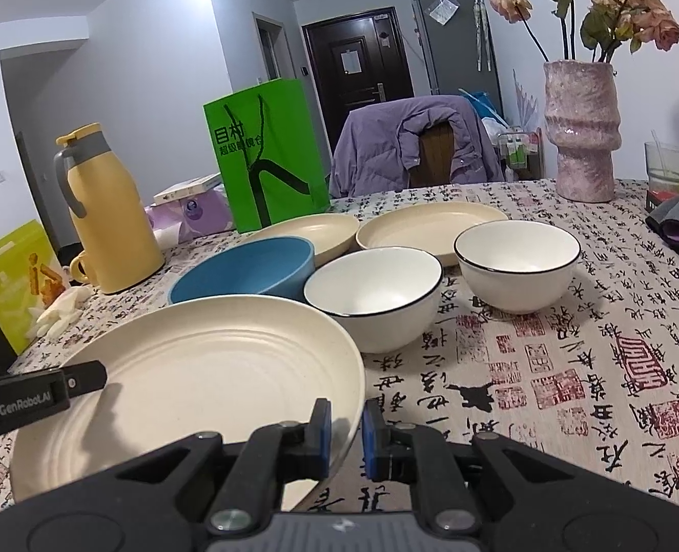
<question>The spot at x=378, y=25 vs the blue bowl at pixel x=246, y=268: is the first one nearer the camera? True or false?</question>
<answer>False</answer>
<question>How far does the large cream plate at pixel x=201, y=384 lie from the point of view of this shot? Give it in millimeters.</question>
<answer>187 mm</answer>
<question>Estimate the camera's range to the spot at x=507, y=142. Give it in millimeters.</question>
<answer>1766 mm</answer>
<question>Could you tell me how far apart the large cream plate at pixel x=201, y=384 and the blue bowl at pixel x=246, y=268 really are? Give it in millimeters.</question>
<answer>240 mm</answer>
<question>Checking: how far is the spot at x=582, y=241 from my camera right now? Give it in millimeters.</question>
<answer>406 mm</answer>
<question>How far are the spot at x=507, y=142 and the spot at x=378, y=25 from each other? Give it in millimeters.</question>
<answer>3333 mm</answer>
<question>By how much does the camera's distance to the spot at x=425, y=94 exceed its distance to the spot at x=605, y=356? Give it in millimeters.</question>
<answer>4070 mm</answer>
